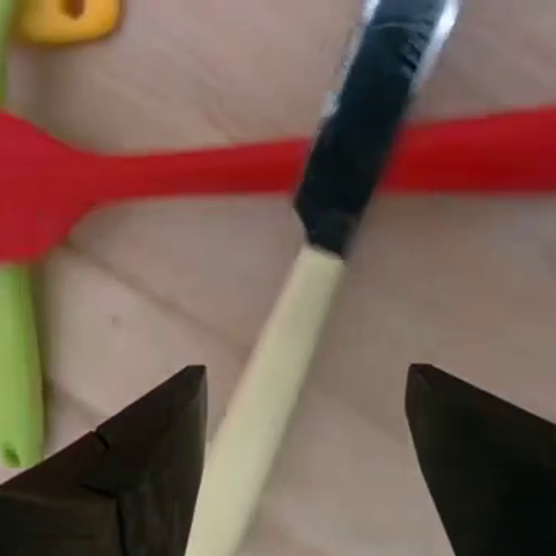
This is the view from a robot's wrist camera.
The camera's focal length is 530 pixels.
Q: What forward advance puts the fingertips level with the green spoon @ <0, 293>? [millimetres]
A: ~45 mm
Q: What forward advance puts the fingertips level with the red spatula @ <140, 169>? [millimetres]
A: ~33 mm
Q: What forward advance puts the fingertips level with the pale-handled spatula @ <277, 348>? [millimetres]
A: ~24 mm
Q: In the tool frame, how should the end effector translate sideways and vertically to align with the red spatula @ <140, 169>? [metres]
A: left by 0.038 m, up by 0.040 m
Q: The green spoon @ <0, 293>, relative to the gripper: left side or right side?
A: left
